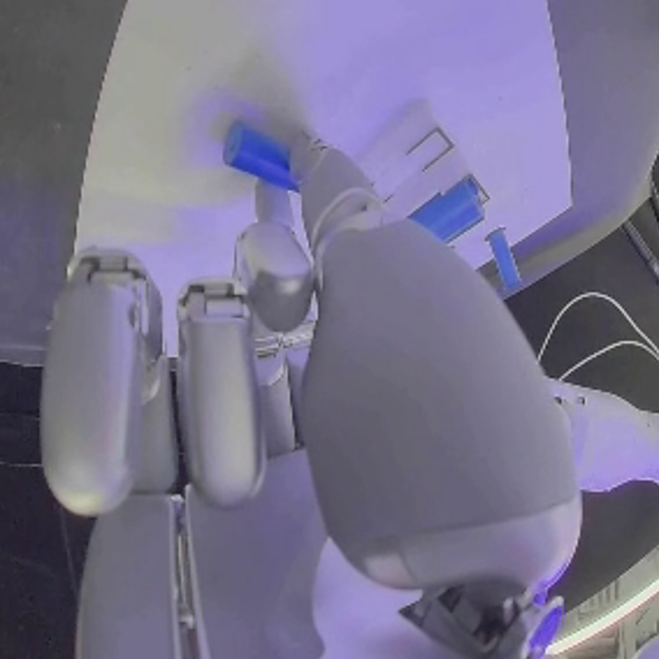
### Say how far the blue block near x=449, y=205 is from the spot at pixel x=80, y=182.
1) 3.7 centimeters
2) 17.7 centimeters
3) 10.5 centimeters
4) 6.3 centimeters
2

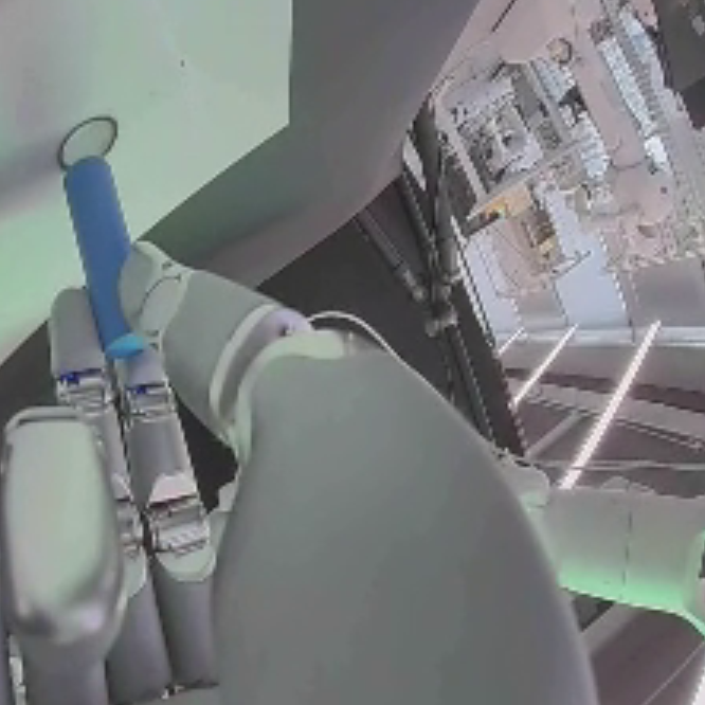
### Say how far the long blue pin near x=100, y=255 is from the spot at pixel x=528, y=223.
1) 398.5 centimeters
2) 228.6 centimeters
1

